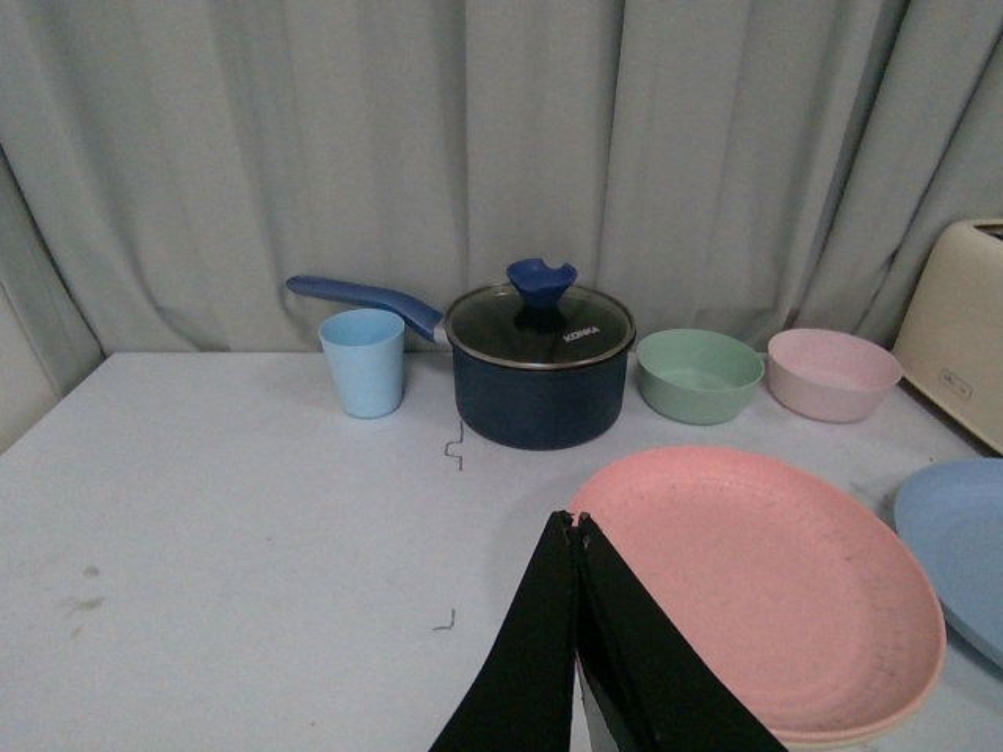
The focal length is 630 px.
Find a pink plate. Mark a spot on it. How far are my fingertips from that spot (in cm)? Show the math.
Where the fingertips would meet: at (556, 517), depth ≈ 10.2 cm
Pink plate: at (806, 603), depth ≈ 39.8 cm
Ahead = object depth - fingertip depth = 39.8 - 10.2 = 29.6 cm
Right of the fingertips ≈ 18.6 cm
Down from the fingertips ≈ 11.8 cm
Straight-line distance = √(ahead² + right² + down²) = √(29.6² + 18.6² + 11.8²) = 36.9 cm
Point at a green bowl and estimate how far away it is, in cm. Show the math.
Location: (701, 375)
Edges: (640, 376), (762, 376)
Span in the image = 762 - 640 = 122 px
Real span ≈ 11.5 cm
Depth = focal length × real span / span in the image = 630 × 11.5 / 122 = 59.4 cm
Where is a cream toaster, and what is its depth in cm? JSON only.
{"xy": [948, 345], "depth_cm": 58.0}
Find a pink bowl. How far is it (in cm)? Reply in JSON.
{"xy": [831, 361], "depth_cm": 64.6}
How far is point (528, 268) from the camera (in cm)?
54.3
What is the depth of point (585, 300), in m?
0.58
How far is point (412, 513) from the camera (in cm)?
48.2
